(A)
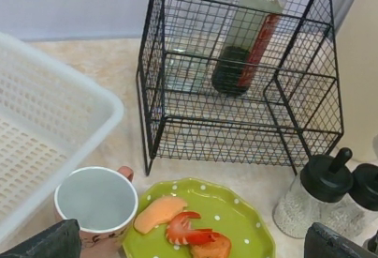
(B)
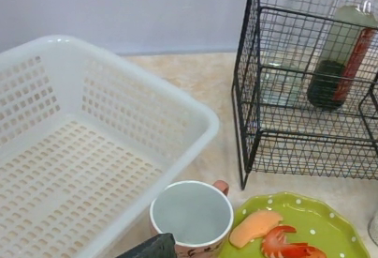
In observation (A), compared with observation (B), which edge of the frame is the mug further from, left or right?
right
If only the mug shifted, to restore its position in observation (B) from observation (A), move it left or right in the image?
right
